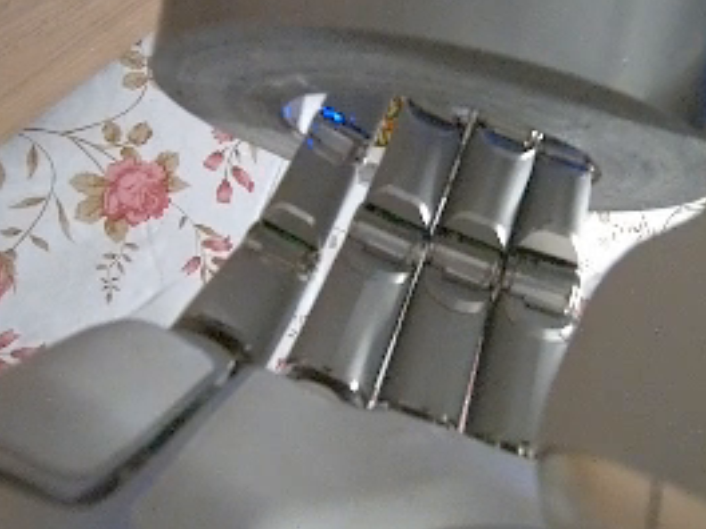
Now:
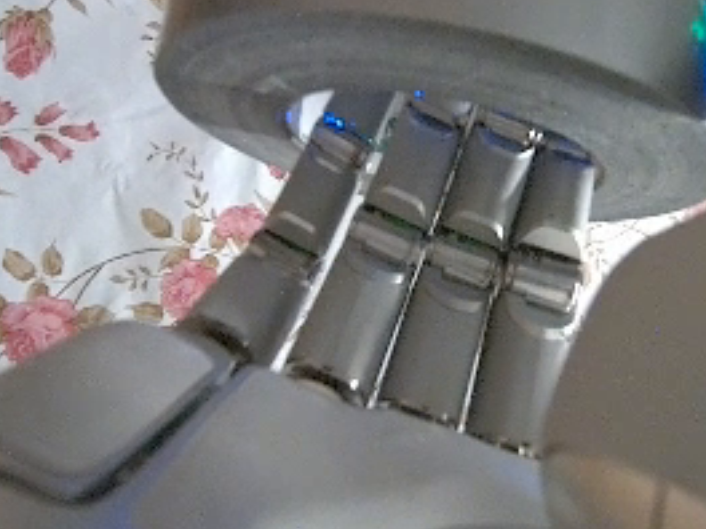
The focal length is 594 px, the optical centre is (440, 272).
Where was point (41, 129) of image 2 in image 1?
out of view
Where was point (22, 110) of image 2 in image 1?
out of view
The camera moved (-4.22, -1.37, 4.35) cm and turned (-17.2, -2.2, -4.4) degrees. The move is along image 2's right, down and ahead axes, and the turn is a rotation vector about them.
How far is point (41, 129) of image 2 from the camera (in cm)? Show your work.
Same point in image 1: out of view, so can't triangulate
Depth by eye ≈ 43.0 cm
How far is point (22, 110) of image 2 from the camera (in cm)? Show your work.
Same point in image 1: out of view, so can't triangulate
Depth by eye ≈ 42.5 cm
